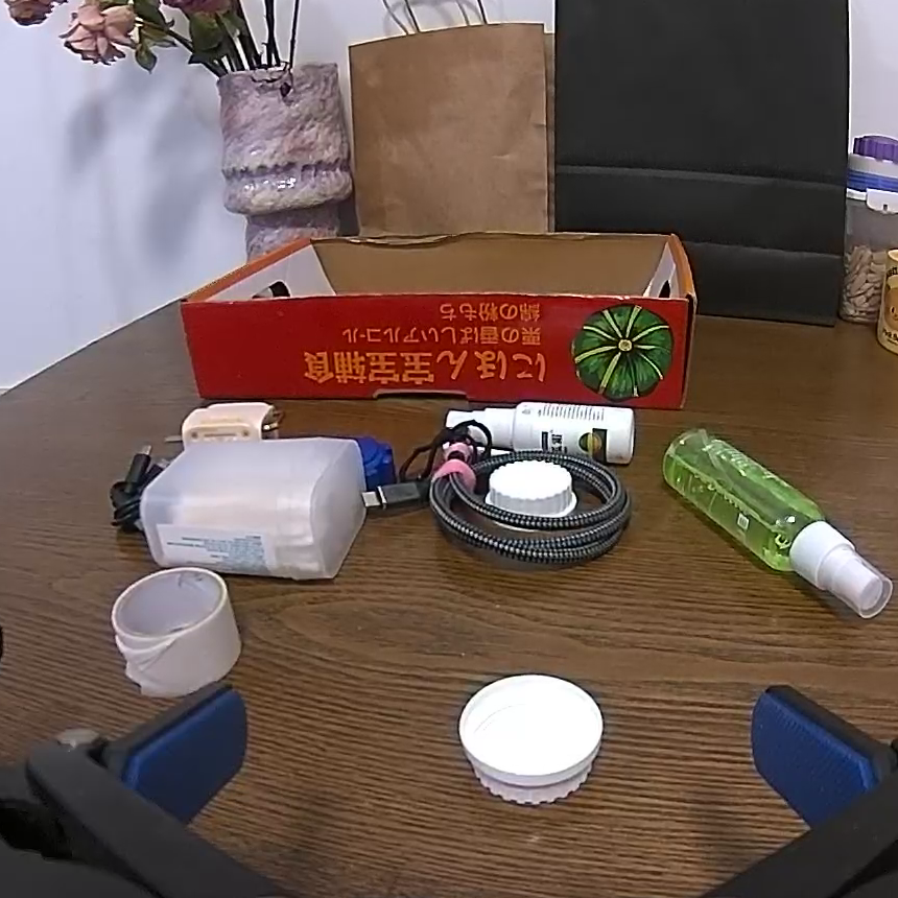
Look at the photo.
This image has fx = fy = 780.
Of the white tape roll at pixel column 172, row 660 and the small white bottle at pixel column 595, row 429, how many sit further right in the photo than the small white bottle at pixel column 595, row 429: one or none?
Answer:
none
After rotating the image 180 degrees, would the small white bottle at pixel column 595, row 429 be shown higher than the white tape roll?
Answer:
no
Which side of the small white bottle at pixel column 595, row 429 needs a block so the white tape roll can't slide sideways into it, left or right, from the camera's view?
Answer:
left
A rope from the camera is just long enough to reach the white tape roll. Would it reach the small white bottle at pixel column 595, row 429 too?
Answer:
no
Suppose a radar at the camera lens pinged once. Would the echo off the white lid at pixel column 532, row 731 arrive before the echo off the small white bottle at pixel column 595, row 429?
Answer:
yes
